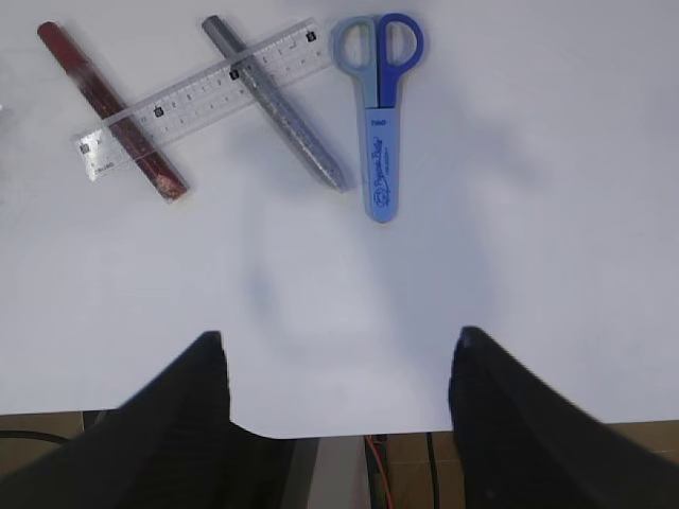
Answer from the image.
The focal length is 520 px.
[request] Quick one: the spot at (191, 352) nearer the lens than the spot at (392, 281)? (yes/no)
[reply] Yes.
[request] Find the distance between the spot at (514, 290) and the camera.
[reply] 32.1 centimeters.
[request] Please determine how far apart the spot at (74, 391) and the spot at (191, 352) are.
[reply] 28.4 centimeters.
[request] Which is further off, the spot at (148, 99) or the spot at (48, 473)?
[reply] The spot at (148, 99).
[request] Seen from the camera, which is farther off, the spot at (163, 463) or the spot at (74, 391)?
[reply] The spot at (74, 391).
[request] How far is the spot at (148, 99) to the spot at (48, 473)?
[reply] 27.8 centimeters.
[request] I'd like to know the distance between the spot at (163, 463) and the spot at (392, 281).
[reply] 25.1 centimeters.
